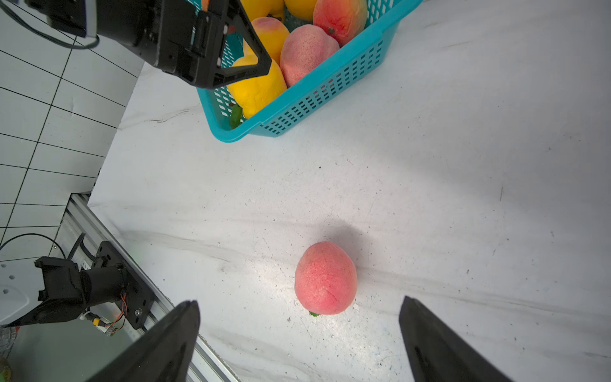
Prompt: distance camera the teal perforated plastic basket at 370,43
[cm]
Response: 19.9

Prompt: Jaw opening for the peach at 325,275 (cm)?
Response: 6.7

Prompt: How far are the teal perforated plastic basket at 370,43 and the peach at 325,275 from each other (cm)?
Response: 21.5

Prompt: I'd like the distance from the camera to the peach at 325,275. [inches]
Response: 8.8

